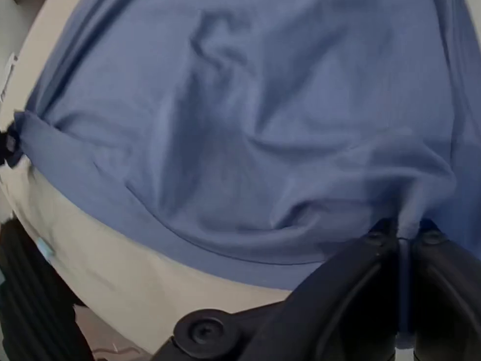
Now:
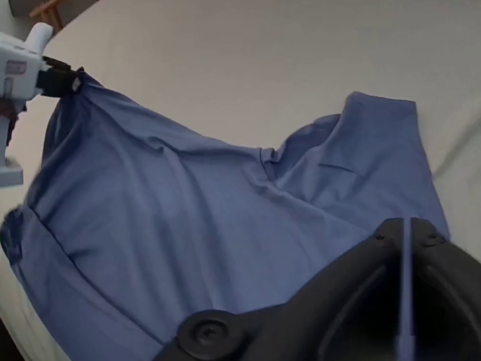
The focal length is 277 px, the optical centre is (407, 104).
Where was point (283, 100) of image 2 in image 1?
out of view
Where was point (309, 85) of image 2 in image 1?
out of view
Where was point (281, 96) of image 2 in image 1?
out of view
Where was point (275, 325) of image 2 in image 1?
on the gripper
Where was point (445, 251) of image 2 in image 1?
on the gripper
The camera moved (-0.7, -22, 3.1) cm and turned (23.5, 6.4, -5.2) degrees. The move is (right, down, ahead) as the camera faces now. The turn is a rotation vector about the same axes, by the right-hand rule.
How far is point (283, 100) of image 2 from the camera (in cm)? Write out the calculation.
In image 1: out of view, so can't triangulate
Estimated depth ≈ 39.0 cm
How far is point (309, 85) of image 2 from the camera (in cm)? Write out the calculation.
In image 1: out of view, so can't triangulate
Estimated depth ≈ 42.2 cm
